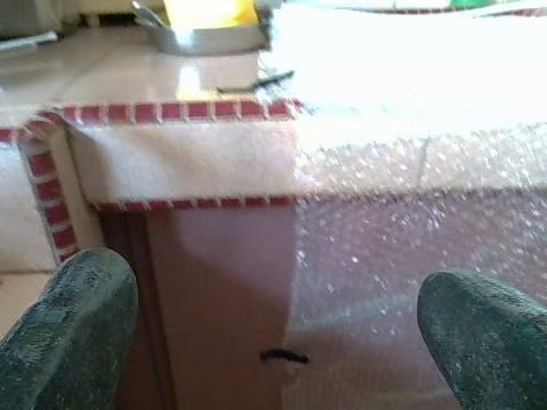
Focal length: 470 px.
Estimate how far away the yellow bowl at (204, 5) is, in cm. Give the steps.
Actual size ≈ 9.3 cm
Edges: (165, 5), (253, 5)
Apparent size = 253 − 165 = 88 px
Depth = focal length × actual size / apparent size = 470 × 9.3 / 88 = 49.7 cm
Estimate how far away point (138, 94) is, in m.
0.380
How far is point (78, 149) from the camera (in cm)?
36.4
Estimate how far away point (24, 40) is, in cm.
54.7
